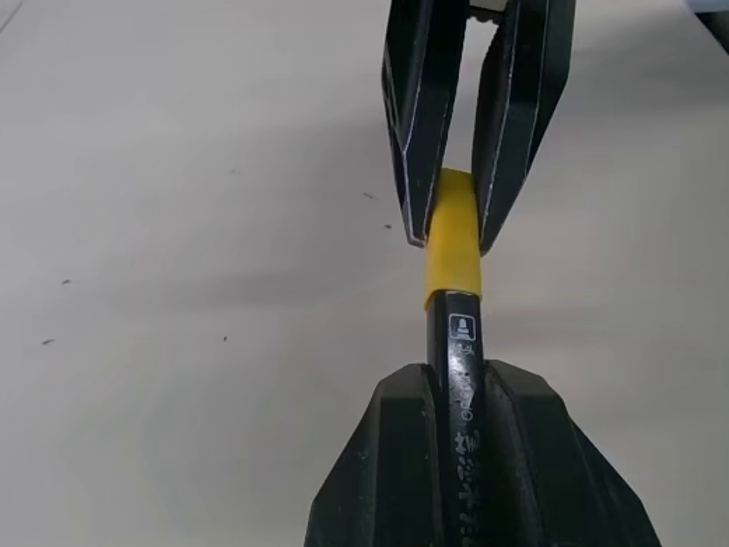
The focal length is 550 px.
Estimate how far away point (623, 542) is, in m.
0.061
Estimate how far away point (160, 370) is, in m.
0.164
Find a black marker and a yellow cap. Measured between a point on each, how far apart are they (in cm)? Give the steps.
Black marker: at (462, 420), depth ~ 8.6 cm
Yellow cap: at (454, 245), depth ~ 11.2 cm
Gap in the image plane ~ 3.2 cm
Depth gap = 11.2 - 8.6 = 2.6 cm
Straight-line distance = sqrt(gap in the image plane**2 + depth gap**2) = sqrt(3.2**2 + 2.6**2) = 4.1 cm
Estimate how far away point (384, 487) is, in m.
0.063
